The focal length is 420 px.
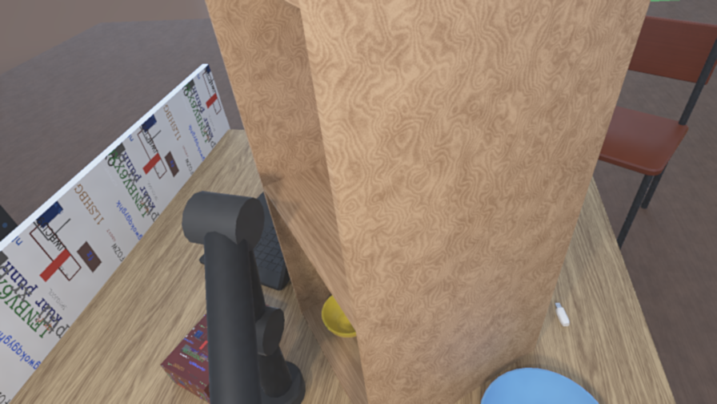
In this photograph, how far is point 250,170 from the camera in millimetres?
1229

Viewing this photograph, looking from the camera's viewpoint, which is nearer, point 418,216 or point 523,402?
point 418,216

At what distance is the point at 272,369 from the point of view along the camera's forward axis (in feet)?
2.040

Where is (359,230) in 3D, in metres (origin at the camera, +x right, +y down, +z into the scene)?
(0.001, 0.023, 0.337)

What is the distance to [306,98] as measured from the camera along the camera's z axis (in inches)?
22.81

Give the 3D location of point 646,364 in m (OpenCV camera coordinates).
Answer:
(0.474, 0.267, 0.692)

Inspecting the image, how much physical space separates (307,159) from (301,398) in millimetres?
389

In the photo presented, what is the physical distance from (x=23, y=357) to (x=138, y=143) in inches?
19.70

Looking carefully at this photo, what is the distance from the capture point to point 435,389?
60.2cm

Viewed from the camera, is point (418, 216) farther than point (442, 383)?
No

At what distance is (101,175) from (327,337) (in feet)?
1.991

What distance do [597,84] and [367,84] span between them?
25.4 centimetres

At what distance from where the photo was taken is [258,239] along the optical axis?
50.3cm

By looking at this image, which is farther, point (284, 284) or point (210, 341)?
point (284, 284)

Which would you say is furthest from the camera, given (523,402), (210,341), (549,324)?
(549,324)

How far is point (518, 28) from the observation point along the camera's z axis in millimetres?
305

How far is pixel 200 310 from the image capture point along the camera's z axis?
2.821ft

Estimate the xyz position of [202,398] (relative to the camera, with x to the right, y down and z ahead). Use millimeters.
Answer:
(-266, 334, 714)

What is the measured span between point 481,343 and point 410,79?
17.43 inches

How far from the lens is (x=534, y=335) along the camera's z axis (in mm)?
690

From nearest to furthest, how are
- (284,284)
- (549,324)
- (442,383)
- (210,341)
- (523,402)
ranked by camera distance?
(210,341), (442,383), (523,402), (549,324), (284,284)

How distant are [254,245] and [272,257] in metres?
0.450

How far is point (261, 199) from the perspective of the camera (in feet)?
3.606
